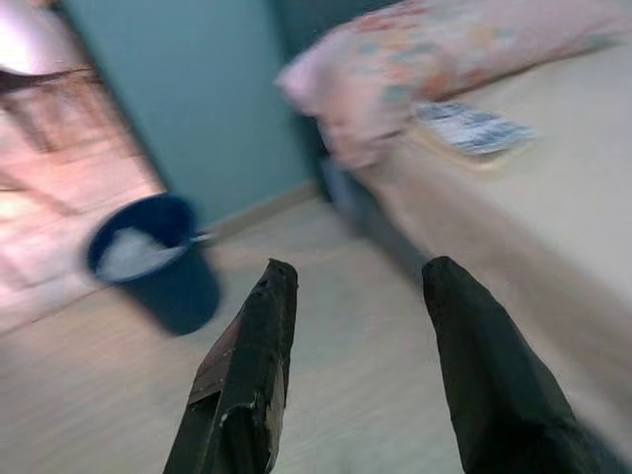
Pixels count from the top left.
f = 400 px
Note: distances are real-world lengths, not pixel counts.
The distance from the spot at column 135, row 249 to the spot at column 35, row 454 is nineteen inches.
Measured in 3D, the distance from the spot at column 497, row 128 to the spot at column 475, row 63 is six inches.
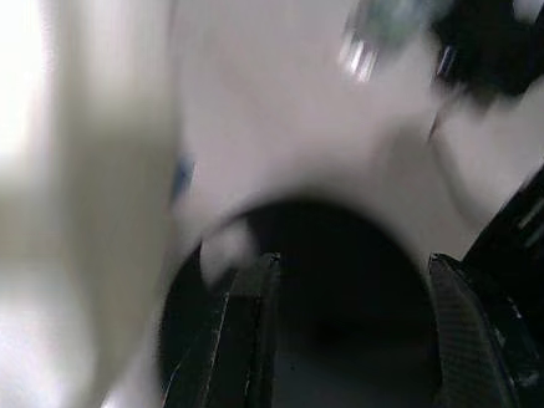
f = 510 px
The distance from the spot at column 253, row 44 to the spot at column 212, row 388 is thirty-one inches.
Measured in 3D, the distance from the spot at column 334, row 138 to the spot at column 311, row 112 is two inches.
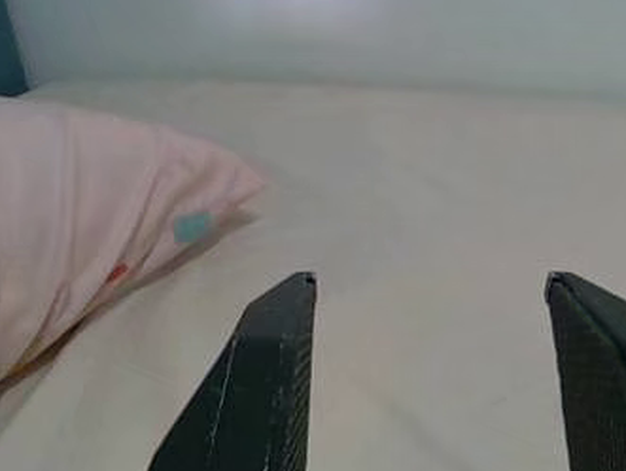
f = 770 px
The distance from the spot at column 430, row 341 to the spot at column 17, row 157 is twelve inches.
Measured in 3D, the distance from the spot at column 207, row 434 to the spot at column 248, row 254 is twenty-one inches.
